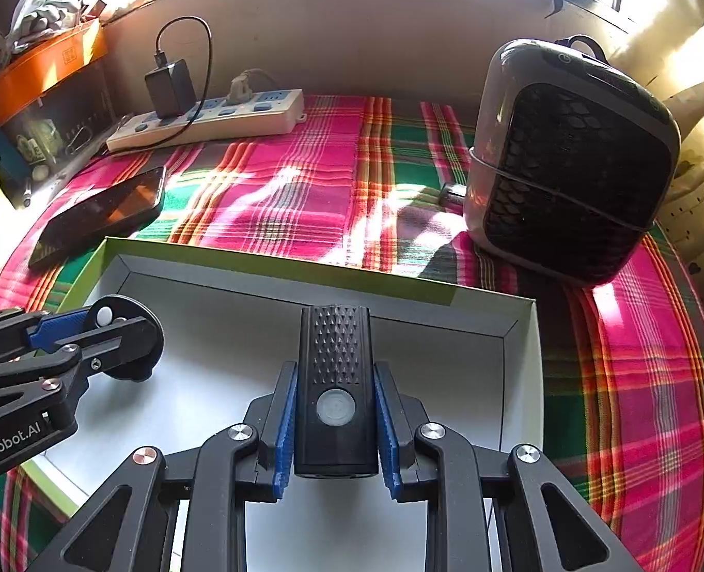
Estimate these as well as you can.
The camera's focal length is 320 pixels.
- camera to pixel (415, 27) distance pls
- Approximately 296mm.
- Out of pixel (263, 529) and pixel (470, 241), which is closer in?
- Pixel (263, 529) is closer to the camera.
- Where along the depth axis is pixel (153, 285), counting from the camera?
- Pixel (153, 285) sits about 173mm away.
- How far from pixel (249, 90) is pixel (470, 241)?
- My estimate is 289mm.
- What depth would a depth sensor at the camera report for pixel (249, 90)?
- Roughly 297mm from the viewpoint.
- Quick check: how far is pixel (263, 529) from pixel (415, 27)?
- 484mm
